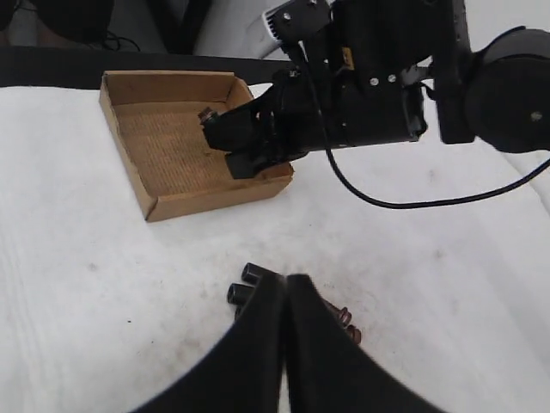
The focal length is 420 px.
[request] I want the depth gap: how far behind pixel (417, 268) is pixel (475, 172)?
[reply] The distance from the camera to pixel (475, 172) exceeds that to pixel (417, 268) by 19 cm.
[request] Find the distance between pixel (87, 255) and the camera.
[reply] Seen from the camera, pixel (87, 255) lies at a depth of 35 cm.
[request] dist pixel (230, 132) to pixel (475, 172)?
[reply] Measured in 3D, the distance from pixel (230, 132) to pixel (475, 172) is 49 cm.
[request] Distance of pixel (171, 25) from the lens?
[reply] From the viewpoint of this photo, pixel (171, 25) is 167 cm away.
[request] Is pixel (70, 28) more than 200 cm from where the picture was taken? (Y/N)
[reply] N
